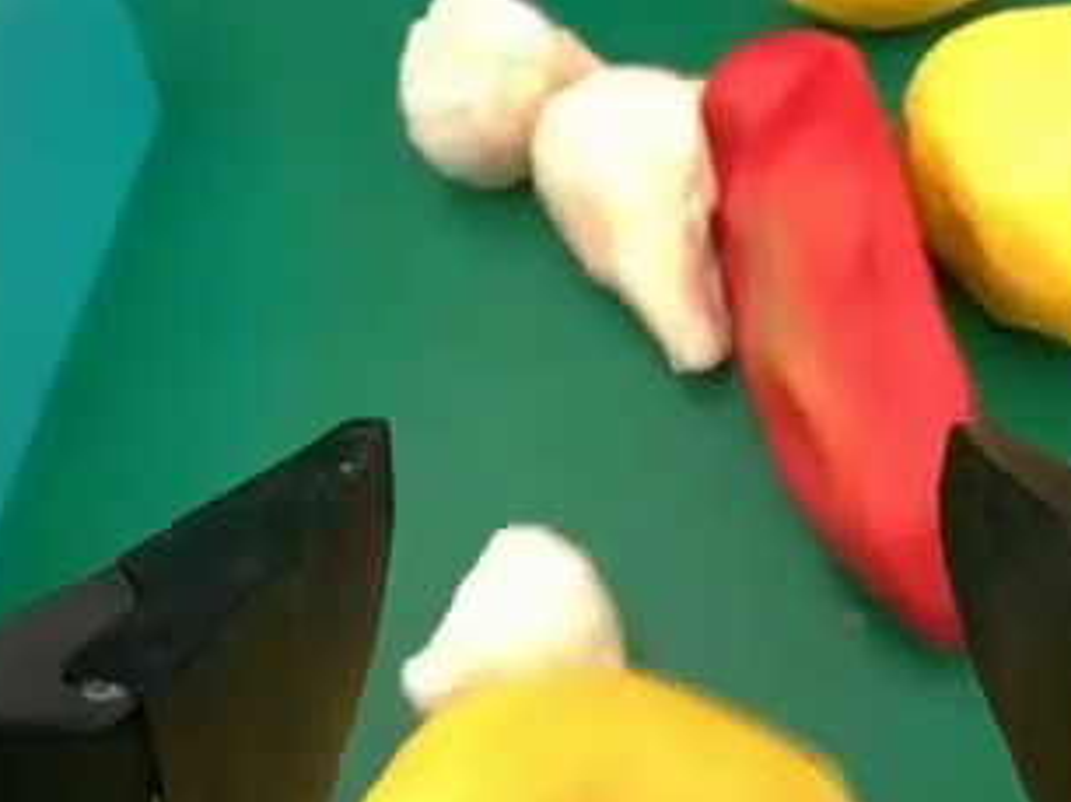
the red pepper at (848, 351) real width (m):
0.035
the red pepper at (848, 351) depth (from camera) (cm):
18.0
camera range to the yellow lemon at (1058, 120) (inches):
7.5
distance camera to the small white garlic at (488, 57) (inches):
9.4
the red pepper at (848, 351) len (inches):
4.5
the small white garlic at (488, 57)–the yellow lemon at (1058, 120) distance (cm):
11.2
